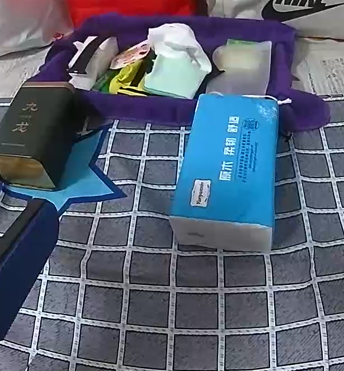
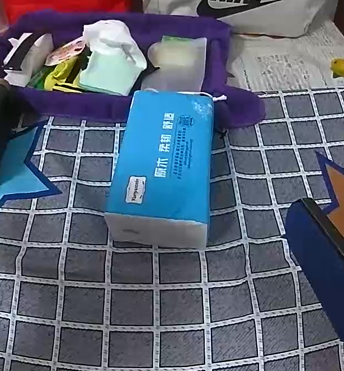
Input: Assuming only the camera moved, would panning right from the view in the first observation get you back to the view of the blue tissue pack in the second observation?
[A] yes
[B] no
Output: A
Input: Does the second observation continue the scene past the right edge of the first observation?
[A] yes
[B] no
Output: A
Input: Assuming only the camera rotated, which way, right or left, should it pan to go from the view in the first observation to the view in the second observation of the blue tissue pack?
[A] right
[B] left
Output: A
